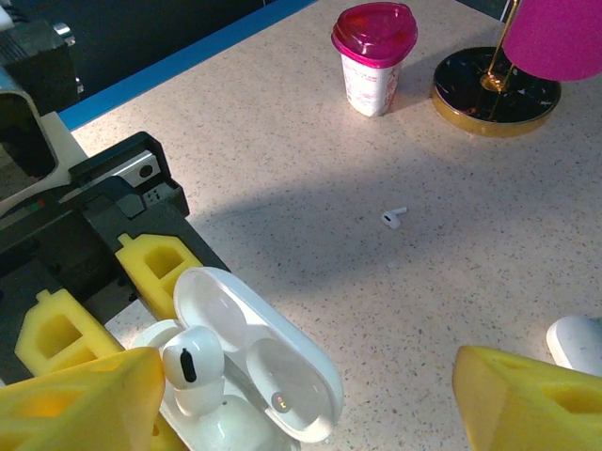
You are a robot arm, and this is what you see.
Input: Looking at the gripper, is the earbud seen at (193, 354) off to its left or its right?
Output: left
